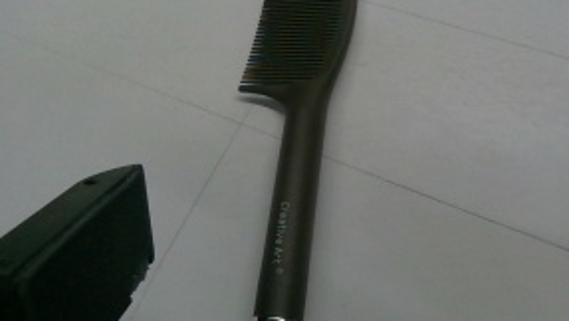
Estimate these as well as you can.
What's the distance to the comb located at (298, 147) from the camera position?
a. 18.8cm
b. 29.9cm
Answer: a. 18.8cm
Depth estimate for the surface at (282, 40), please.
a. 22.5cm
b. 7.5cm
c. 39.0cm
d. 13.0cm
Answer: a. 22.5cm
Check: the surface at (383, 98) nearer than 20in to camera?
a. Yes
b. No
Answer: a. Yes
